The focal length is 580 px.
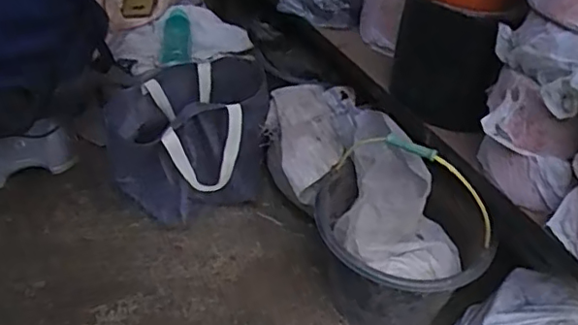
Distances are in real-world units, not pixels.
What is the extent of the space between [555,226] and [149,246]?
0.72m

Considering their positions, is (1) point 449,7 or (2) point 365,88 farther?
(2) point 365,88

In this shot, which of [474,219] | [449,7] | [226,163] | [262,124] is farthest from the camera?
[262,124]

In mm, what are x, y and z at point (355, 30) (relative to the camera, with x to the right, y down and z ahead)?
(136, -270, 1176)

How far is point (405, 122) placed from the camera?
3.563ft

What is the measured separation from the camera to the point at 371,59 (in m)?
1.10

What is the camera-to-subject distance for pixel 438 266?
0.94 m

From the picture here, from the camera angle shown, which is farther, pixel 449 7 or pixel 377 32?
pixel 377 32

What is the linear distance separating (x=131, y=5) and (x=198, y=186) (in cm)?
70.3

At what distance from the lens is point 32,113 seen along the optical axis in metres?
1.10

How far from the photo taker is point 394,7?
1035mm

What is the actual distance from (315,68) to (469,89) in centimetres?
41.5

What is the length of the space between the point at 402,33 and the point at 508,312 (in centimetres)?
47.2

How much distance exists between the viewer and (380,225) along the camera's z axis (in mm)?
849

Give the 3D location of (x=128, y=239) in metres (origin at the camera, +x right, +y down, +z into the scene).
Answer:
(-0.309, 0.147, 1.139)

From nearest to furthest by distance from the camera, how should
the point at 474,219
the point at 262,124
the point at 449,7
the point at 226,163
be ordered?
the point at 449,7, the point at 474,219, the point at 226,163, the point at 262,124

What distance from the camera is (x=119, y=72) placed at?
4.687ft

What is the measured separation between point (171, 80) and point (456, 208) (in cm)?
63.3

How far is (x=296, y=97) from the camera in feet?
3.87

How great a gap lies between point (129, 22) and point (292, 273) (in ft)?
2.80

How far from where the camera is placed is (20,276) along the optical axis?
44.96 inches

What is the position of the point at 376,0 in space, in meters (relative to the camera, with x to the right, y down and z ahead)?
(0.170, -0.313, 1.108)

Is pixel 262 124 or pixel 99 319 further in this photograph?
pixel 262 124
